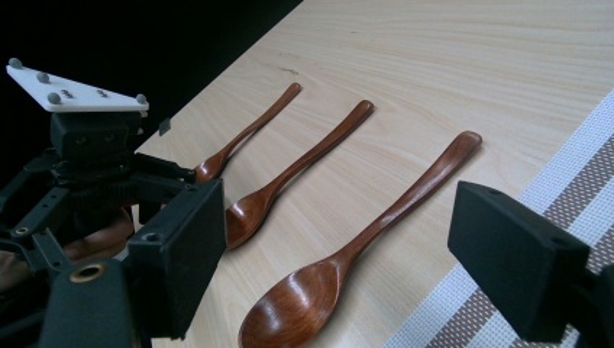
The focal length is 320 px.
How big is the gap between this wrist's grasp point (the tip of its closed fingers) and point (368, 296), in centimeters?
8.8

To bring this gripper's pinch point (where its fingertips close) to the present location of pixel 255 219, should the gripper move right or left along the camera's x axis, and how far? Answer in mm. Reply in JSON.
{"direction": "left", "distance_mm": 48}

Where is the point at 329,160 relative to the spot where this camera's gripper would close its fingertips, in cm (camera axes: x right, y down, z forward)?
(1.0, -1.8, 14.6)

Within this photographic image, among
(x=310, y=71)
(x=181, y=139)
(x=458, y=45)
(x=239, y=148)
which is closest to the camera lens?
(x=458, y=45)

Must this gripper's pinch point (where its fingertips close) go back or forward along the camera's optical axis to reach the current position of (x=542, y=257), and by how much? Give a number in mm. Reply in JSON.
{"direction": "back", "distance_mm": 50}

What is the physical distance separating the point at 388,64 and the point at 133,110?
225 millimetres

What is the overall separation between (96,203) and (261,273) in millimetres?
137

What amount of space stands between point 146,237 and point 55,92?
21.2cm

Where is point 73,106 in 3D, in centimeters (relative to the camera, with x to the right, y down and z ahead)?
(-14.8, -4.3, 19.8)

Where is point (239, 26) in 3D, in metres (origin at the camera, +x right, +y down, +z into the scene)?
(-0.140, -0.308, 0.658)

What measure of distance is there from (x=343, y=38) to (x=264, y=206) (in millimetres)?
247

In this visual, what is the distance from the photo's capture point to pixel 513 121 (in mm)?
193

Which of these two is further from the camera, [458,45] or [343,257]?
[458,45]

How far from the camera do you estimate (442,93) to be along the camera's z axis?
24.0 cm

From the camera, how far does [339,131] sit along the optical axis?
0.26 m

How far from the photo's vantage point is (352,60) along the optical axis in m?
0.34

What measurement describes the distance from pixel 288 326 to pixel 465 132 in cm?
15.6

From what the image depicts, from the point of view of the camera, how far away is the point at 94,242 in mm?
256

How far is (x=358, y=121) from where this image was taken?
0.26m

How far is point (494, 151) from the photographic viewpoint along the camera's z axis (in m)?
0.19

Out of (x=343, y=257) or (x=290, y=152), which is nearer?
(x=343, y=257)

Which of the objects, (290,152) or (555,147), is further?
(290,152)

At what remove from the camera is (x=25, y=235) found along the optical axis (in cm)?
17.5

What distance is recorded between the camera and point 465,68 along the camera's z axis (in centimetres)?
24.2

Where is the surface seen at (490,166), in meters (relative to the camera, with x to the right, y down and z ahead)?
(0.107, -0.005, 0.183)

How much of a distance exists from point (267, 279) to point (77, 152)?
0.520 ft

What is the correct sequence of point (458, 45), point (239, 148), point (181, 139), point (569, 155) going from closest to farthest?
point (569, 155)
point (458, 45)
point (239, 148)
point (181, 139)
